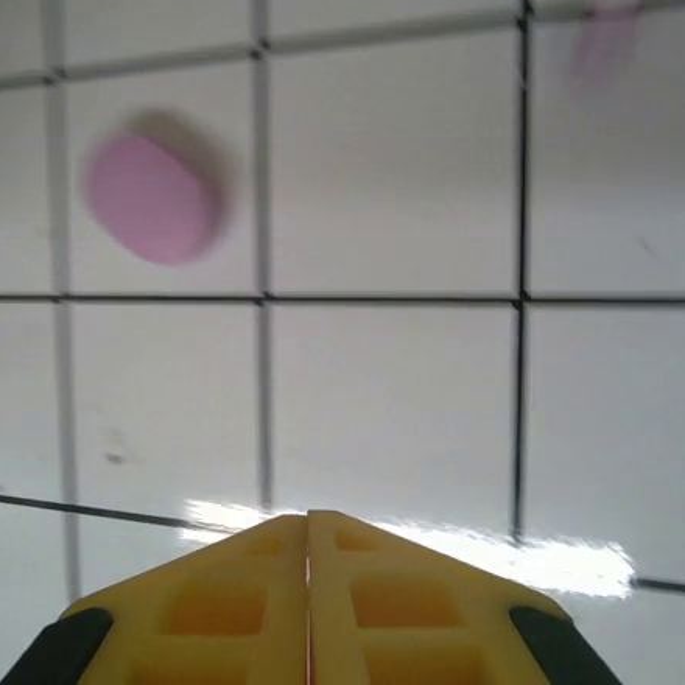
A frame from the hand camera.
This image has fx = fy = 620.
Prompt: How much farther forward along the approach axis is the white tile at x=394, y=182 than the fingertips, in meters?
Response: 0.164 m

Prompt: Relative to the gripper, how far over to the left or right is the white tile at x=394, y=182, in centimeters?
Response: Right by 3.5 cm

